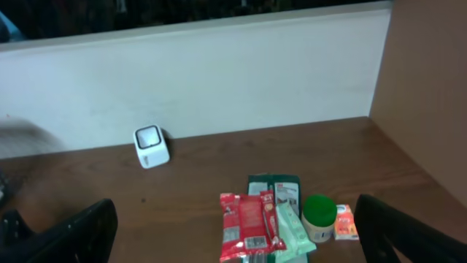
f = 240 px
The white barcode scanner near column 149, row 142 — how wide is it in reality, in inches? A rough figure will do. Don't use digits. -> three inches
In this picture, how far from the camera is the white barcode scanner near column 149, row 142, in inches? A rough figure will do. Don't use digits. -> twenty-nine inches
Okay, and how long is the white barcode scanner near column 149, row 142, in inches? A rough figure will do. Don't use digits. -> five inches
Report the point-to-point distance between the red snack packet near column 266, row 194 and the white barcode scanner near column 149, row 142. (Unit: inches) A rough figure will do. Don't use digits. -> sixteen inches
